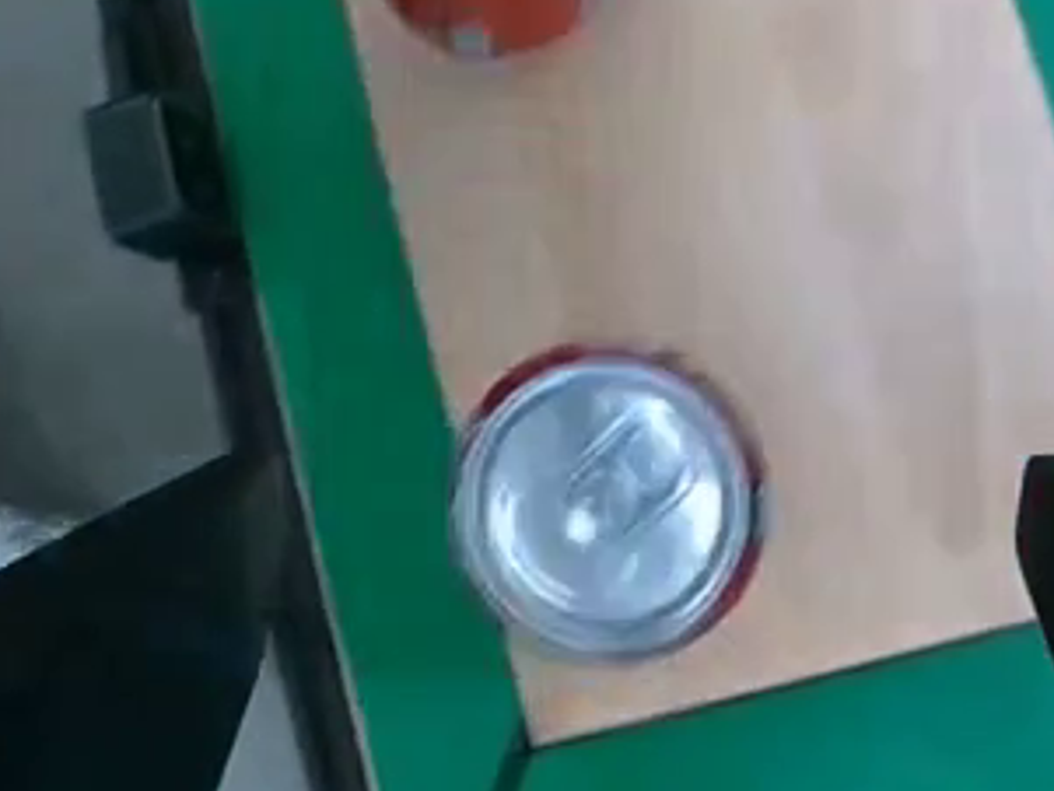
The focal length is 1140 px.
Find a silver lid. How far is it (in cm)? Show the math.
Pixel: (604, 498)
Edge pixels: (453, 507), (754, 507)
Size in pixels = 754 - 453 = 301 px
Physical size ≈ 5.8 cm
Distance = focal length × physical size / size in pixels = 1140 × 5.8 / 301 = 22.0 cm
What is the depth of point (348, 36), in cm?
40.4
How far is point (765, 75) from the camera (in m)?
0.344
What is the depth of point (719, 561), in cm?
21.6
